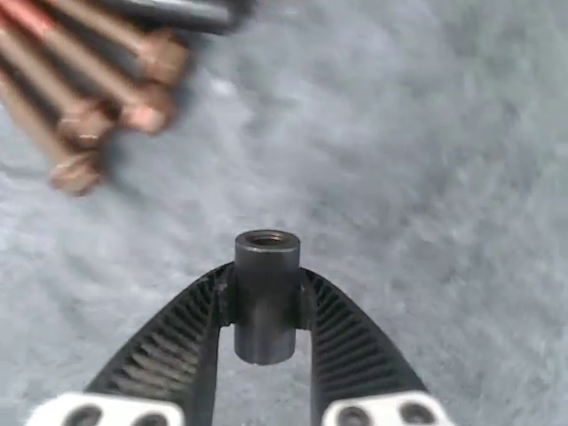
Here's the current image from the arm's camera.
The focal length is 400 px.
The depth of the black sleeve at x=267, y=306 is 11.3 centimetres.
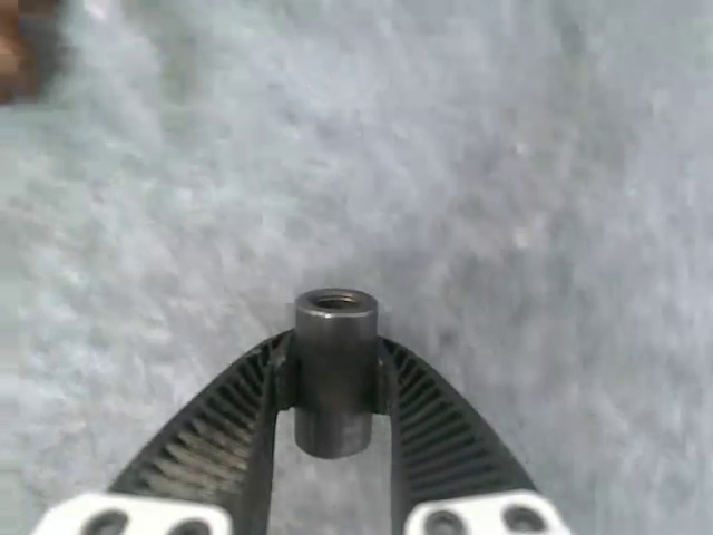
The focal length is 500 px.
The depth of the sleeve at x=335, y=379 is 11.2 centimetres.
